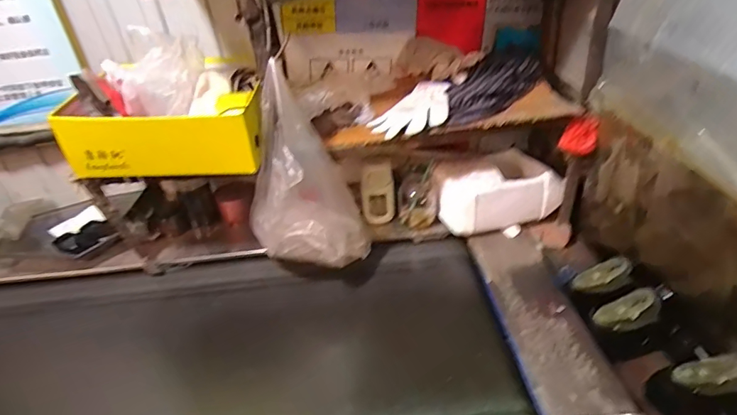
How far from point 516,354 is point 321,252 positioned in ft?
1.260

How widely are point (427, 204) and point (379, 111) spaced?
243mm

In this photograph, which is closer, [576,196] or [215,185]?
[576,196]

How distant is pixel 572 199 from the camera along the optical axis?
3.385 ft

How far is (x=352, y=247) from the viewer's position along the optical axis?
944 millimetres

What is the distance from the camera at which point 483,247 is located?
102.2 cm

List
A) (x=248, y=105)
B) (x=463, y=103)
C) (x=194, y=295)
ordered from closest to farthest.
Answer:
(x=248, y=105)
(x=463, y=103)
(x=194, y=295)

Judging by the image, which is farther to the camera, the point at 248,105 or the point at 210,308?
the point at 210,308

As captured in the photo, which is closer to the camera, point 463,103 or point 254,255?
point 463,103

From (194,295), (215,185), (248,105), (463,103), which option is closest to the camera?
(248,105)

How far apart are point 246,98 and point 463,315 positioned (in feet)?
1.819

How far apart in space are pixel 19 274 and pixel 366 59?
36.29 inches

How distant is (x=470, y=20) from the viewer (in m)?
1.056

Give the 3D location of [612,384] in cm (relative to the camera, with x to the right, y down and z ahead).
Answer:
(37.0, 26.9, 70.2)

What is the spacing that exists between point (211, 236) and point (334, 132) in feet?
1.457

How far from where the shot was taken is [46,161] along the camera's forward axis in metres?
1.096

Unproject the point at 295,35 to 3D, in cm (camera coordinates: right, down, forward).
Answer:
(-16.4, -38.7, 104.1)

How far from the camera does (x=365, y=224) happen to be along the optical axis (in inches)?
43.38

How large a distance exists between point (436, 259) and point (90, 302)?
2.463ft

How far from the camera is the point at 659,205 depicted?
0.791 m

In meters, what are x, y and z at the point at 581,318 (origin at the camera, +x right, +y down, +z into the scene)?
(0.390, 0.204, 0.849)

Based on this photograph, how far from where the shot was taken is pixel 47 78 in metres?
0.980

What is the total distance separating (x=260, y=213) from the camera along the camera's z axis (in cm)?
93.0
